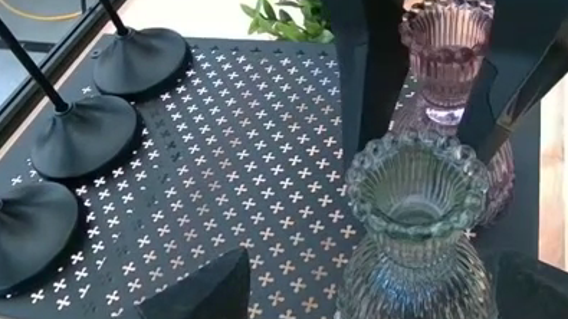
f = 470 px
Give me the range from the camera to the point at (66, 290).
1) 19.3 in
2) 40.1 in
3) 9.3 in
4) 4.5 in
3
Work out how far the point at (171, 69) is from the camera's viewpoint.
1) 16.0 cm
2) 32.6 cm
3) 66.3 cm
2
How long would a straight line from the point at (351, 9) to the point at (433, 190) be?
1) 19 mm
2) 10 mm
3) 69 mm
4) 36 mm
3
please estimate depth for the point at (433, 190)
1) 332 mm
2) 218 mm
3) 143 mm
3
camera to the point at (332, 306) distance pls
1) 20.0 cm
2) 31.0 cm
1
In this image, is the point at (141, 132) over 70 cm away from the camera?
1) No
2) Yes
1
